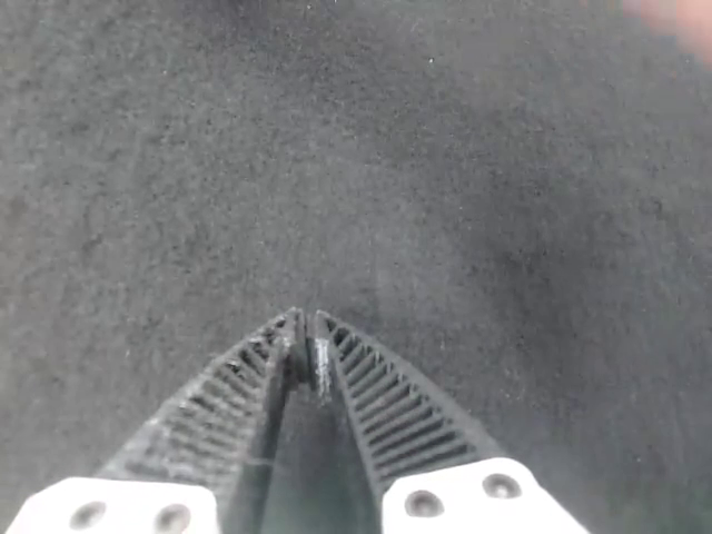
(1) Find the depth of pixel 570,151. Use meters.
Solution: 0.186 m
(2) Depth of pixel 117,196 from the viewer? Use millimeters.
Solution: 146 mm
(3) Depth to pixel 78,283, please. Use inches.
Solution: 5.4 in
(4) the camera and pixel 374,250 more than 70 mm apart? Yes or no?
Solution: yes
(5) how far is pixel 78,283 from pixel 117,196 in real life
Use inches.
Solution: 1.1 in
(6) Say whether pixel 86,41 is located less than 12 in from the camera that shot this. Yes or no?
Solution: yes
